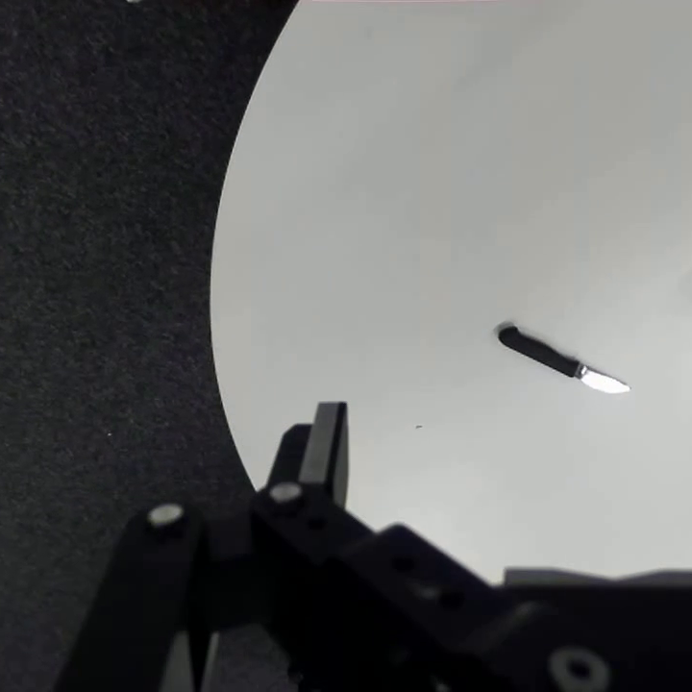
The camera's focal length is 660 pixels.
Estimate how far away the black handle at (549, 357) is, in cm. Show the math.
Real size: about 10.5 cm
Edges: (500, 331), (578, 373)
Size in the image = sqrt((578 - 500)^2 + (373 - 331)^2) = 89 px
Distance = focal length * real size / size in the image = 660 * 10.5 / 89 = 77.9 cm
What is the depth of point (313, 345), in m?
0.730
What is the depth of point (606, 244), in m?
0.687
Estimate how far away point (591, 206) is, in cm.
66.9
